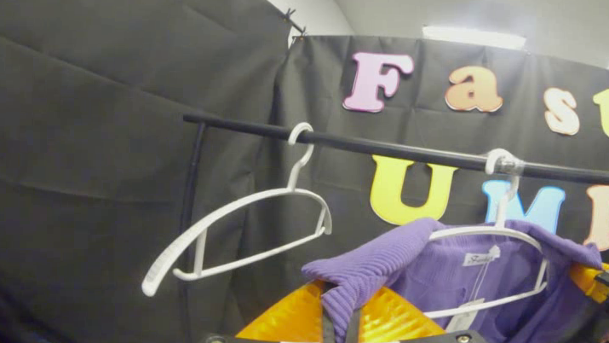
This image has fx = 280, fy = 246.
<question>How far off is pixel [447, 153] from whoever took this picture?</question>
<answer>0.279 metres</answer>
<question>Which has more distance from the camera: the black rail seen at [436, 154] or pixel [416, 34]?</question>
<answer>pixel [416, 34]</answer>
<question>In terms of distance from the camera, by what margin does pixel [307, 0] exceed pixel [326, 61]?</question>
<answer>0.797 metres</answer>
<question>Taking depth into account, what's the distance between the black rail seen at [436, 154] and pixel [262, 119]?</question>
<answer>1.029 metres</answer>
